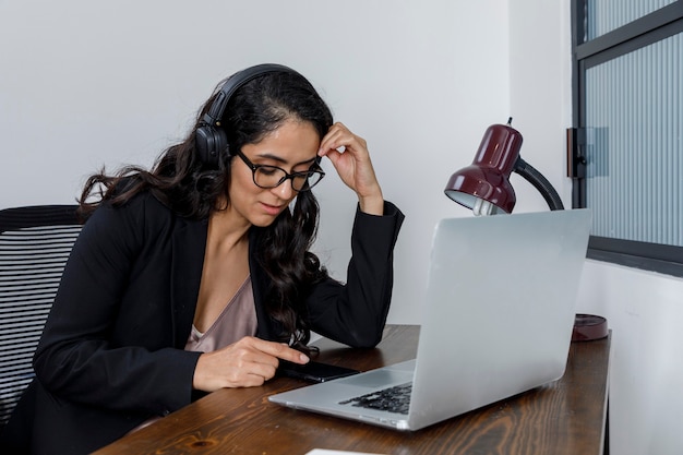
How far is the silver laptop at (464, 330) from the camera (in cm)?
89.0
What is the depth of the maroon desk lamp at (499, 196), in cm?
120.3
